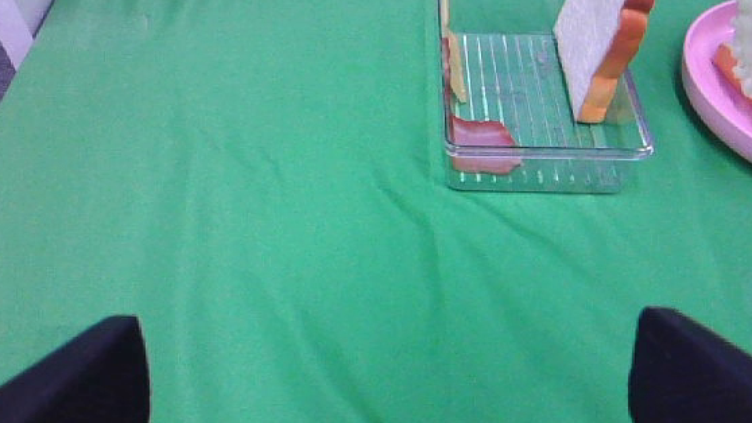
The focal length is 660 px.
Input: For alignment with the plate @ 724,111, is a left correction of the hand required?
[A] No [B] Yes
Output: A
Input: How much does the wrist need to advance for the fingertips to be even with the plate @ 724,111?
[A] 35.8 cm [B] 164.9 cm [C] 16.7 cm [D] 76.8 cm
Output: A
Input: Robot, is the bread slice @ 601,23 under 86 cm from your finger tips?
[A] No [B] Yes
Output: B
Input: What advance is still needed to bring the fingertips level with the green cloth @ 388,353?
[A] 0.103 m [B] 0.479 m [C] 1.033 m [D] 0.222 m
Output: D
